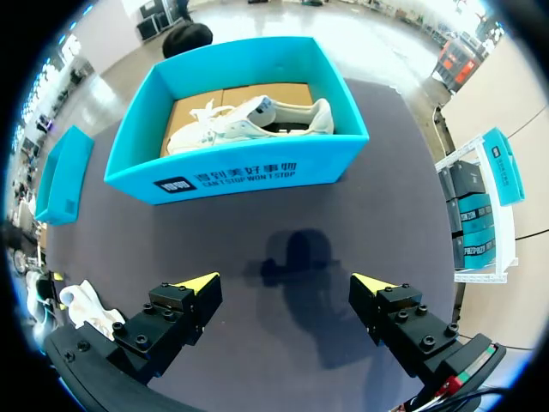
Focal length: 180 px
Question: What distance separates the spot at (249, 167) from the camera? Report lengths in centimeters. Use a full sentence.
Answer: Looking through the camera, the spot at (249, 167) is about 22.3cm away.

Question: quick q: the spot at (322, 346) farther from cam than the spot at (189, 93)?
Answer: No.

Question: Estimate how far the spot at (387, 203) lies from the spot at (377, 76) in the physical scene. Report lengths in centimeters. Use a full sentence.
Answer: A string stretched from the spot at (377, 76) to the spot at (387, 203) would measure 225.0cm.

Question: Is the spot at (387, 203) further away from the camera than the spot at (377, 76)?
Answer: No.

